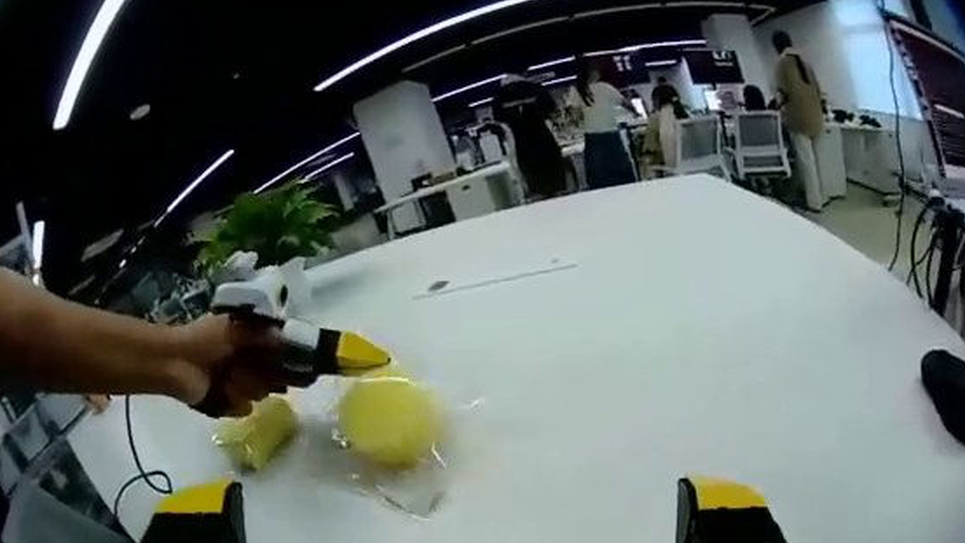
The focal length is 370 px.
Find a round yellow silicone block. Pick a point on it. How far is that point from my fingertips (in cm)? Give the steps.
Where the fingertips would meet: at (491, 475), depth ≈ 12.8 cm
Round yellow silicone block: at (390, 418), depth ≈ 28.4 cm
Forward = object depth - fingertip depth = 28.4 - 12.8 = 15.6 cm
Right of the fingertips ≈ -6.7 cm
Down from the fingertips ≈ 1.9 cm
Total distance = √(forward² + right² + down²) = √(15.6² + (-6.7)² + 1.9²) = 17.1 cm
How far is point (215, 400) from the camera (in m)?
0.281
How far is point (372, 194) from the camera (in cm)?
540.9
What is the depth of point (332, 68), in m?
3.419
